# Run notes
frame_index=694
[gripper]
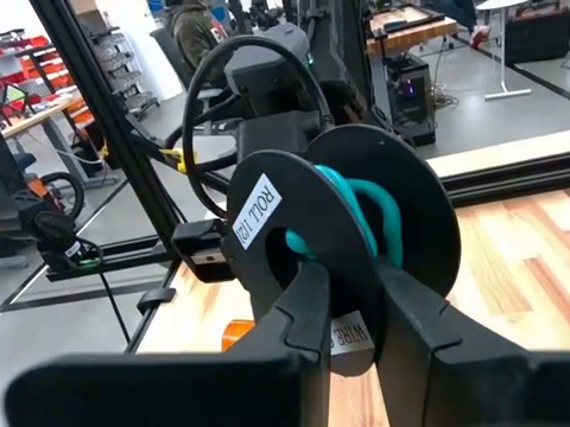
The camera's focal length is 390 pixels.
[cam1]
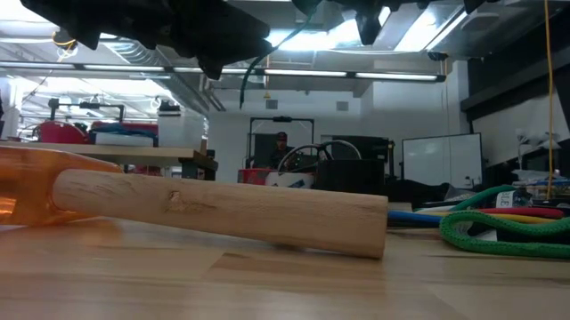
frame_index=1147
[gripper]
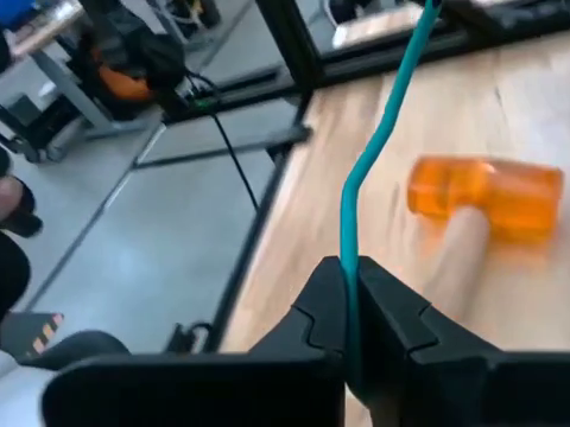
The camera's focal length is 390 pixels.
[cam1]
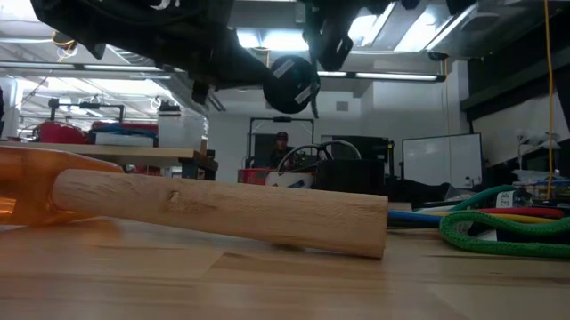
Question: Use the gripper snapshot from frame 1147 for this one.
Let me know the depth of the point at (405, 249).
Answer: 1.0 feet

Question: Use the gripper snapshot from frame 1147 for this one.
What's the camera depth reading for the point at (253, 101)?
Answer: 1.9 feet

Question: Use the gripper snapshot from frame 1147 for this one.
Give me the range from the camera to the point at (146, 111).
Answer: 9.7 feet

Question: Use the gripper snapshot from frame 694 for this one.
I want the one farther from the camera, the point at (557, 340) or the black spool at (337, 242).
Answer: the point at (557, 340)

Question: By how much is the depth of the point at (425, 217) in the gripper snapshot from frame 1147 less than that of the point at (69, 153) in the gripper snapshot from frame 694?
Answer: 10.3 feet

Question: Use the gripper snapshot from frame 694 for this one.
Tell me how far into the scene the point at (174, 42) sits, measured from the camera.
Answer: 8.1 feet

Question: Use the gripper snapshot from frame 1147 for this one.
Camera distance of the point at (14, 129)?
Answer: 9.7 feet

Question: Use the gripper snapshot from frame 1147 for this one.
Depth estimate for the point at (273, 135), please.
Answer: 1.6 feet

